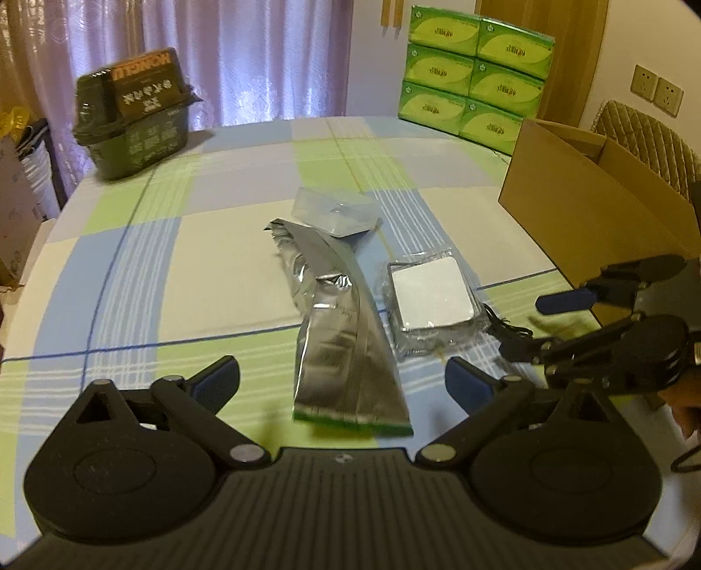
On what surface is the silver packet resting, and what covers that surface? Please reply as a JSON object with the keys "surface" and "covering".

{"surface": "table", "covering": "checked tablecloth"}

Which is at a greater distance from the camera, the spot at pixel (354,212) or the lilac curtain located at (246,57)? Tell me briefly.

The lilac curtain located at (246,57), I'd say.

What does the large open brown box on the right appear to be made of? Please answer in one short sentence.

It appears to be made of cardboard.

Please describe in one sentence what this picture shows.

Black gripper jaws face a table with a checked cloth, on which lie a silver packet, a clear-wrapped white square item, a dark lidded container, a stack of green packs and an open brown box, with a lilac curtain behind.

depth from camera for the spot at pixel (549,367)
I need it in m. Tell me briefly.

The camera is 0.163 m from the spot at pixel (549,367).

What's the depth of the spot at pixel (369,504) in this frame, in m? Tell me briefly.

I'd estimate 0.047 m.

